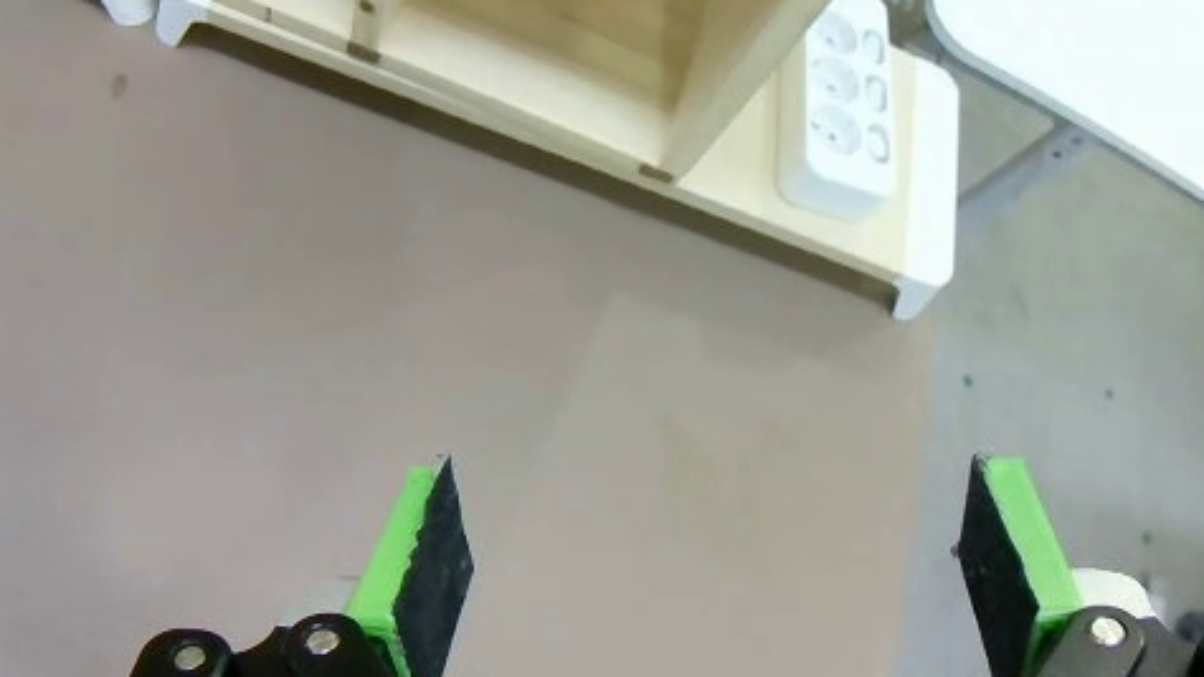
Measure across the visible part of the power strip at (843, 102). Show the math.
Actual span ≈ 7.7 cm
Edge pixels: (781, 102), (890, 102)
Span in pixels = 890 − 781 = 109 px
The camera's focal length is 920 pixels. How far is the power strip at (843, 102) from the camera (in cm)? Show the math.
Distance = focal length × actual span ÷ span in pixels = 920 × 7.7 ÷ 109 = 65.0 cm
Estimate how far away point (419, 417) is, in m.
0.50
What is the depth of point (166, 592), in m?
0.40
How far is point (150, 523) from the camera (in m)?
0.41
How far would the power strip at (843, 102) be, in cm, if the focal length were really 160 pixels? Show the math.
Distance = focal length × actual span ÷ span in pixels = 160 × 7.7 ÷ 109 = 11.3 cm
